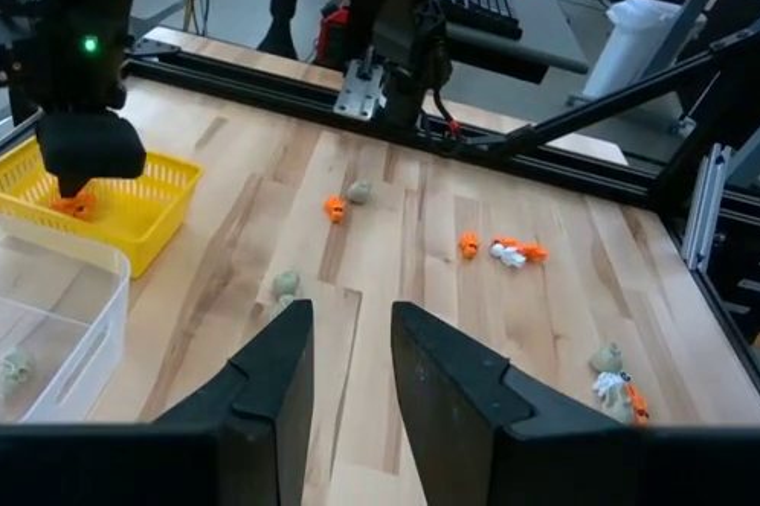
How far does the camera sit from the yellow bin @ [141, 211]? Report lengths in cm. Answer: 46.6 centimetres
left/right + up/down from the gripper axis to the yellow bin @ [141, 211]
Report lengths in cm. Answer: Left 17.0 centimetres; down 8.1 centimetres
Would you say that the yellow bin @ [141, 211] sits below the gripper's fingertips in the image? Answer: No
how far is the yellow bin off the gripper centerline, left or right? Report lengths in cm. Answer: Left 17.0 centimetres
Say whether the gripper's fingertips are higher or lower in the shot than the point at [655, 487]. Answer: Higher
